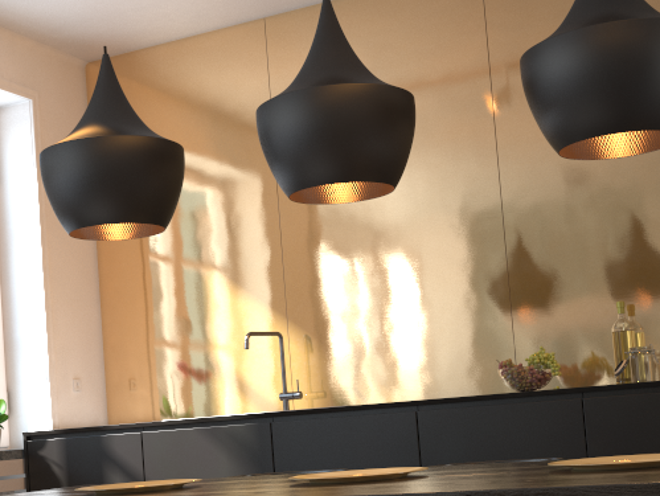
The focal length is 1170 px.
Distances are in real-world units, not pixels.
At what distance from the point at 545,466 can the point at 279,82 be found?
3.13 metres

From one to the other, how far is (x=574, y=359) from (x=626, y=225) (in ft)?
1.93

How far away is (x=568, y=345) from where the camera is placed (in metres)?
4.95

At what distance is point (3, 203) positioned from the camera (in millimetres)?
5685

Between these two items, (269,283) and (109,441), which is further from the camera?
(269,283)

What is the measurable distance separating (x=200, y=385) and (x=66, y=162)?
8.75 feet

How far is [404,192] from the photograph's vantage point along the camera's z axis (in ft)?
17.5

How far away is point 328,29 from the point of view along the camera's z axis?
3059mm

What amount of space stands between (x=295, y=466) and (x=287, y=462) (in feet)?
0.13

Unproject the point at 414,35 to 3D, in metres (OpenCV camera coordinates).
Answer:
(0.38, -0.95, 5.39)

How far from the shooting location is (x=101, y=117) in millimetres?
3265

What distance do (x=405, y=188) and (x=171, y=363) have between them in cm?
146

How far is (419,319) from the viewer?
5237mm

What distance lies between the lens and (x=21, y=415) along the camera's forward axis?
18.1 ft

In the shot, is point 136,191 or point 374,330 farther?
point 374,330

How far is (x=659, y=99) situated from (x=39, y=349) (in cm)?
367

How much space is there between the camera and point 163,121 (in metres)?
5.91

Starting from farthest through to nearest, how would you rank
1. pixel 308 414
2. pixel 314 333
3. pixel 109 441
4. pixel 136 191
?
pixel 314 333 > pixel 109 441 > pixel 308 414 > pixel 136 191

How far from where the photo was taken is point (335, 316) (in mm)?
5409

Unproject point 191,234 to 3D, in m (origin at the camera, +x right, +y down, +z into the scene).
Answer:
(-0.69, -0.06, 5.77)

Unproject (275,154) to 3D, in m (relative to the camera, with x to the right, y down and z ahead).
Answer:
(-0.14, -0.23, 2.95)

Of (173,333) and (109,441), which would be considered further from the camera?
(173,333)

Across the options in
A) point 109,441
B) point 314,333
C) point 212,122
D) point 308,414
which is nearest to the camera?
point 308,414
